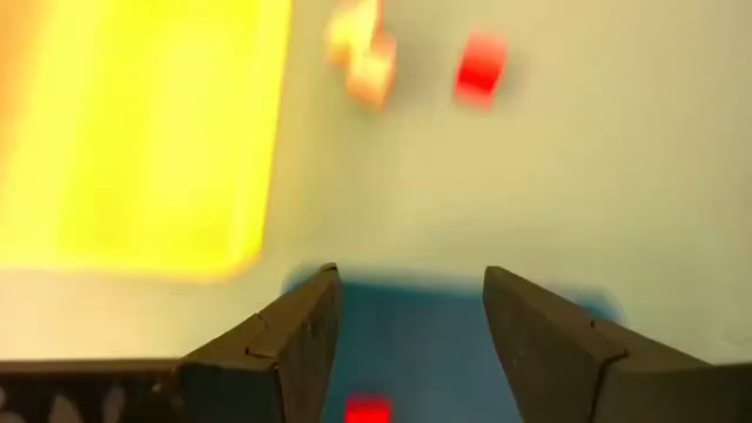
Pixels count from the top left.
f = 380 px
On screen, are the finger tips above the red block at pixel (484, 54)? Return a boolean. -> False.
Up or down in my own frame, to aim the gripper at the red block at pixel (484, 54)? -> Shift up.
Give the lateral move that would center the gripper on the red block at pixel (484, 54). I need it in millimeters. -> About 65 millimeters to the right.
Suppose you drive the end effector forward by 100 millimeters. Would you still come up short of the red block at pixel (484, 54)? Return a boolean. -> true
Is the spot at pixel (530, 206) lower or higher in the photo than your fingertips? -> The spot at pixel (530, 206) is higher in the photo.
